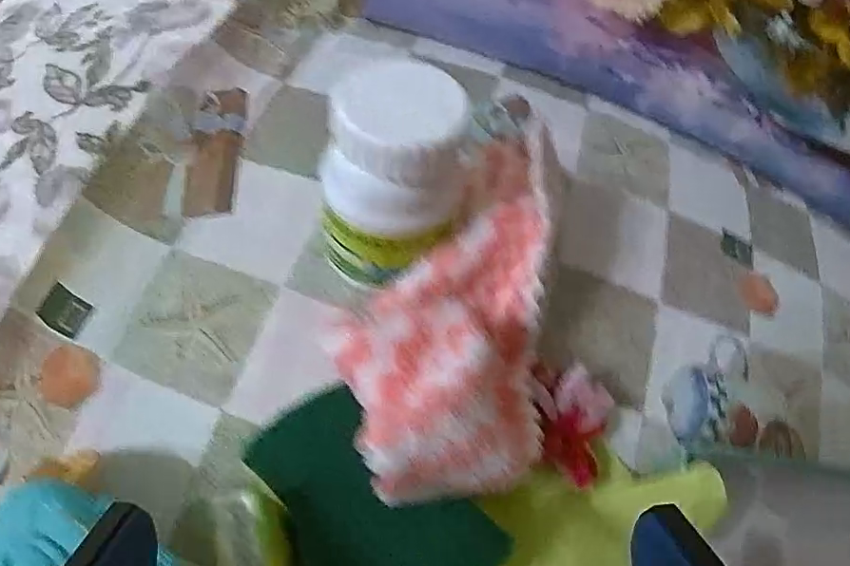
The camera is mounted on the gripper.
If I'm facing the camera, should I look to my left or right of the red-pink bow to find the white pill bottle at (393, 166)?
right

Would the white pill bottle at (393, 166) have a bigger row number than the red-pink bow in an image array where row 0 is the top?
no

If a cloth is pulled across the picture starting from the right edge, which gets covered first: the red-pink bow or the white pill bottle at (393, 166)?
the red-pink bow

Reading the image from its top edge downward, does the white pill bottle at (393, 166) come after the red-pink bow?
no

